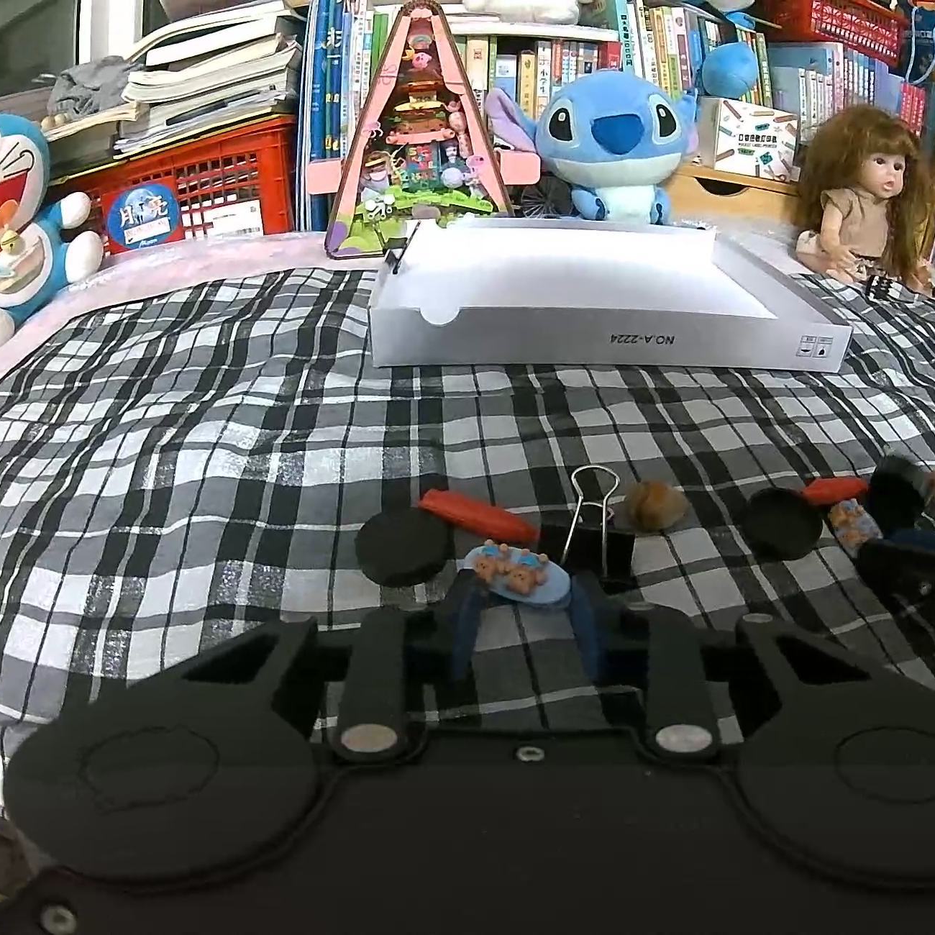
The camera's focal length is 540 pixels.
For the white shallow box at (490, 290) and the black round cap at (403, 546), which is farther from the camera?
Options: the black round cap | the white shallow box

the white shallow box

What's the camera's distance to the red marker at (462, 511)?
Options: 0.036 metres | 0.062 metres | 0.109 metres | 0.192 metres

0.192 metres

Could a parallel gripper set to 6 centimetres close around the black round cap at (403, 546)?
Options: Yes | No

Yes

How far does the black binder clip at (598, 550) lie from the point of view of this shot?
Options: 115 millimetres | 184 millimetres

184 millimetres

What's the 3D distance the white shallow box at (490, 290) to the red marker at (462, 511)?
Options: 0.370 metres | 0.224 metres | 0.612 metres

0.224 metres

